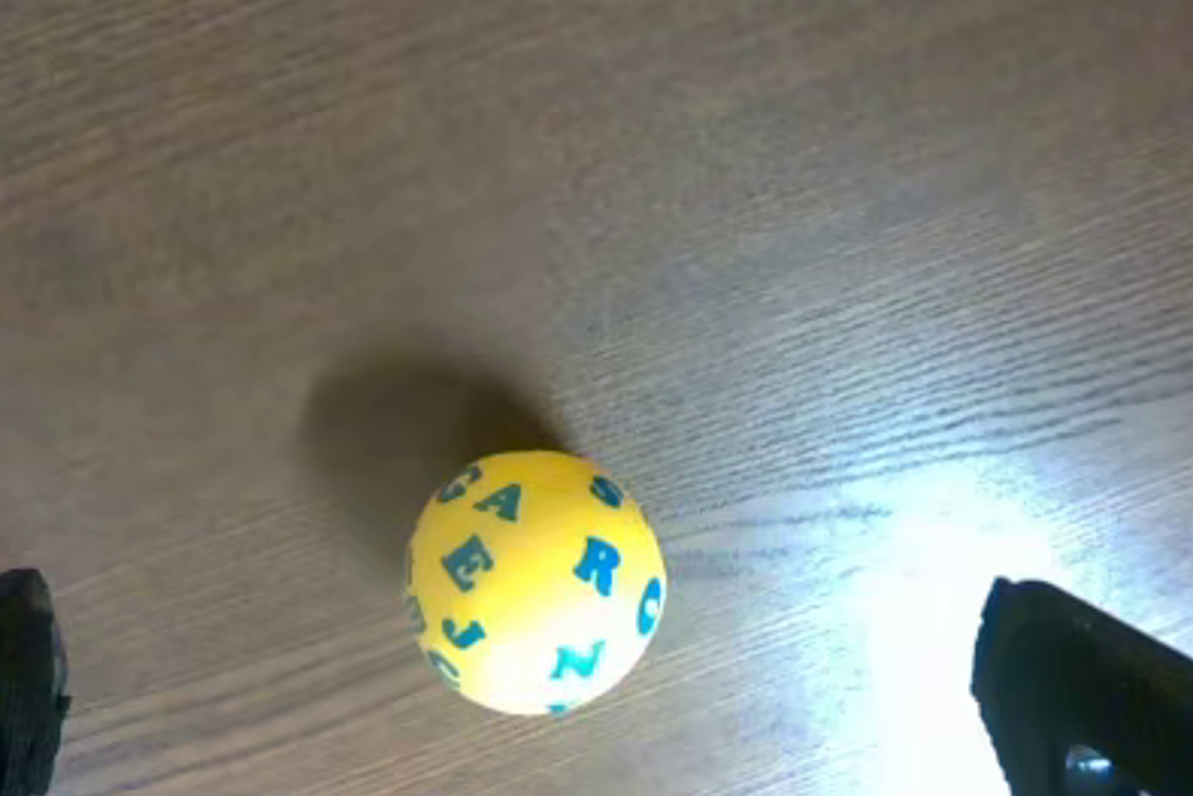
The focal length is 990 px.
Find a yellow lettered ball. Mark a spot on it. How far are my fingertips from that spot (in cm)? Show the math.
Where the fingertips would meet: at (528, 626), depth ≈ 9.5 cm
Yellow lettered ball: at (534, 570), depth ≈ 22.8 cm
Ahead = object depth - fingertip depth = 22.8 - 9.5 = 13.3 cm
Right of the fingertips ≈ 0.1 cm
Down from the fingertips ≈ 3.6 cm
Straight-line distance = √(ahead² + right² + down²) = √(13.3² + 0.1² + 3.6²) = 13.8 cm
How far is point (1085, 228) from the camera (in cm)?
29.2
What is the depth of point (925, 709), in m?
0.312
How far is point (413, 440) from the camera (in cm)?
28.2
